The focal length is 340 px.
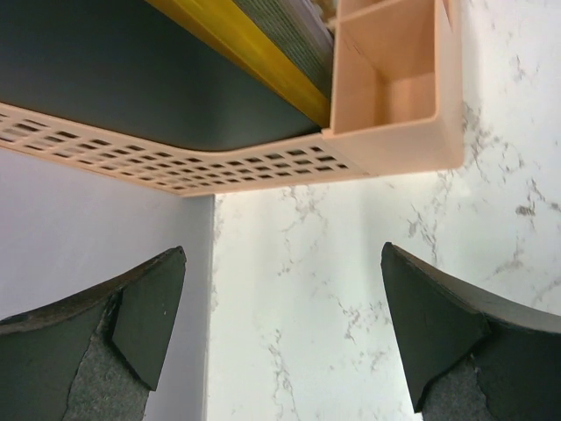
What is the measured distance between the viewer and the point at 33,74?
17.3 centimetres

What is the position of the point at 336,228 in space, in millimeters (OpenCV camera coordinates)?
(44, 15, 300)

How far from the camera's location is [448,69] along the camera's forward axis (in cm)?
20.6

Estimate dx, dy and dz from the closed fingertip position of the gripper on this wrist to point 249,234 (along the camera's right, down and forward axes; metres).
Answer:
(-0.036, 0.005, 0.207)

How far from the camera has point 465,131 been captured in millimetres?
253

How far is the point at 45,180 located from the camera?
30.9 centimetres

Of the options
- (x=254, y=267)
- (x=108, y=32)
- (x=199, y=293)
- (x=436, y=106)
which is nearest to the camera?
(x=108, y=32)

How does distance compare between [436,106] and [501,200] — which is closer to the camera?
[436,106]

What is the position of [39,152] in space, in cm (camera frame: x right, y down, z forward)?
(-21.1, -5.1, 29.1)

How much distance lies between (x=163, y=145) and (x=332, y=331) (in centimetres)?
20.1

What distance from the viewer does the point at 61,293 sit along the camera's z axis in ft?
1.016

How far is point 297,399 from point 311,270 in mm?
110

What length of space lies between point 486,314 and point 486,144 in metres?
0.208

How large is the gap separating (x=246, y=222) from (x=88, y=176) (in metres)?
0.164

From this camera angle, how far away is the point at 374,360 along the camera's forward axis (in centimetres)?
26.0

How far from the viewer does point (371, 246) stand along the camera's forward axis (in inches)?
10.98

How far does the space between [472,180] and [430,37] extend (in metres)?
0.103

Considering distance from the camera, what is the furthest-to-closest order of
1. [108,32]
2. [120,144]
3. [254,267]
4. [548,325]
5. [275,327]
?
1. [254,267]
2. [275,327]
3. [120,144]
4. [108,32]
5. [548,325]

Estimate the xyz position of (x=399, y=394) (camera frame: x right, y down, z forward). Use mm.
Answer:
(82, 132, 246)

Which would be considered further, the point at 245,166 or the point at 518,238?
the point at 245,166

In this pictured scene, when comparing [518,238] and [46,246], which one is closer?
[518,238]

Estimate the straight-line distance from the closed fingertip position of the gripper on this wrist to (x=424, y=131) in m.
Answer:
0.111

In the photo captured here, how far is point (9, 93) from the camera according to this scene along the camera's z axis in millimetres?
192

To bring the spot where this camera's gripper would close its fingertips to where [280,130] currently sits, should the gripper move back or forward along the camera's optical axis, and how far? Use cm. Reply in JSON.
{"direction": "forward", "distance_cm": 7.5}

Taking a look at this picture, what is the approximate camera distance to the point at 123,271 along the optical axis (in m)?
0.360

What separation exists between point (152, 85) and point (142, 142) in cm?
8.7

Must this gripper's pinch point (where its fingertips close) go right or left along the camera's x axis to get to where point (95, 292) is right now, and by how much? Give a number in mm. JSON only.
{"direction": "left", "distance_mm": 50}
